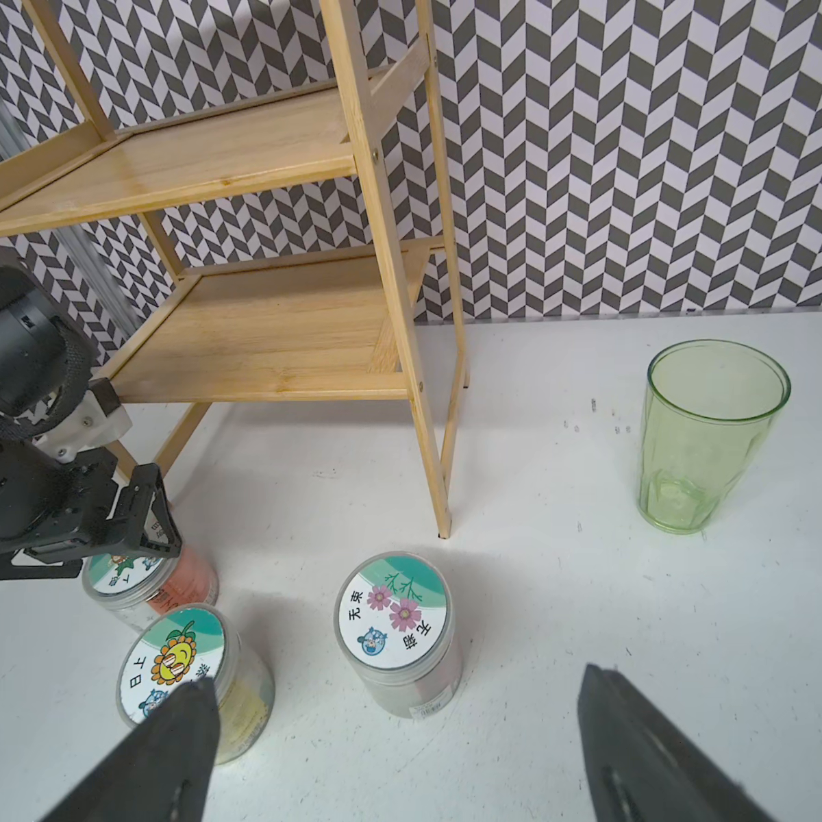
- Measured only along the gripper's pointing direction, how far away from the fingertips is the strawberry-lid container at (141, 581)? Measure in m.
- ~0.218m
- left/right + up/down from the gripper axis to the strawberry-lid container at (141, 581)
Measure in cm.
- left: 19.0cm / down: 18.2cm
